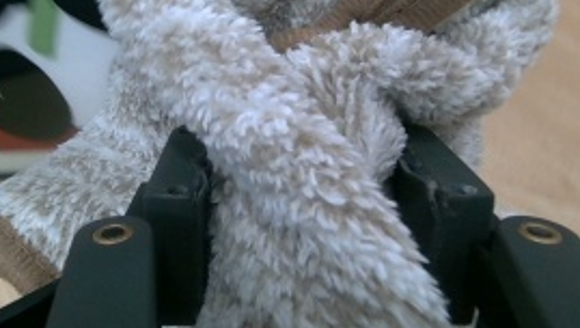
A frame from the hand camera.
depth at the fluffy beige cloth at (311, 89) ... 9 cm
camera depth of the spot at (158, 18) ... 8 cm
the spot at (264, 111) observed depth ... 8 cm
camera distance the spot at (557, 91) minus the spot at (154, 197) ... 9 cm
